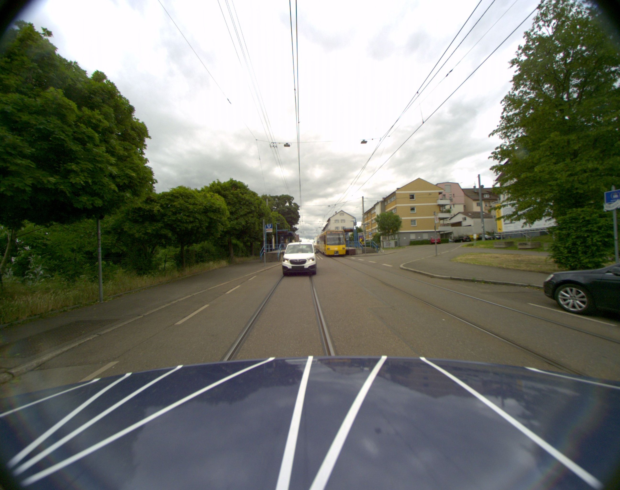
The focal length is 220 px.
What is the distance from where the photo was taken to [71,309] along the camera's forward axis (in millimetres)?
6136

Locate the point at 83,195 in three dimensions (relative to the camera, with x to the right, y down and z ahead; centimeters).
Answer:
(-456, -103, 435)

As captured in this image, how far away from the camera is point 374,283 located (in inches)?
363

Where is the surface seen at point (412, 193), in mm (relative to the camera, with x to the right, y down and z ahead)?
(21216, -11162, 45473)

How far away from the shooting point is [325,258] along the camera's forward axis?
26.0 meters

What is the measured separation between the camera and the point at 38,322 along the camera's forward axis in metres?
5.21

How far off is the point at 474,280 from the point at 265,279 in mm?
9479

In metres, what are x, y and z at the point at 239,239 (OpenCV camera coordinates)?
(-7.59, -0.86, 23.04)

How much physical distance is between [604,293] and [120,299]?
12547 mm

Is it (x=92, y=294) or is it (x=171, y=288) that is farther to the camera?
(x=171, y=288)

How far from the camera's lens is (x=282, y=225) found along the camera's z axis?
116 feet

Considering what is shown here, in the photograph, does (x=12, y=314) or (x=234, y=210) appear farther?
(x=234, y=210)

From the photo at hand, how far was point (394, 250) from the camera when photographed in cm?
3340

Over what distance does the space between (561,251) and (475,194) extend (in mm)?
73409

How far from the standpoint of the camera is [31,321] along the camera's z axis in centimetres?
520

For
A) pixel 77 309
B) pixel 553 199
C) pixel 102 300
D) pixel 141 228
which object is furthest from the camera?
pixel 553 199

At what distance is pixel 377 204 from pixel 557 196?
45.9 metres

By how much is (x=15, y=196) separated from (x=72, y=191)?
658mm

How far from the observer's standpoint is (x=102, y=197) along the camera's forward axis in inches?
180

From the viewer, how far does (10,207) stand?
12.2 feet

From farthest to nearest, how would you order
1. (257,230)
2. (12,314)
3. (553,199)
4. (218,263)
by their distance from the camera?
(257,230) > (218,263) > (553,199) > (12,314)

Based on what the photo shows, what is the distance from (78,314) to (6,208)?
3.67 m

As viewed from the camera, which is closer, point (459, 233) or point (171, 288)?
point (171, 288)
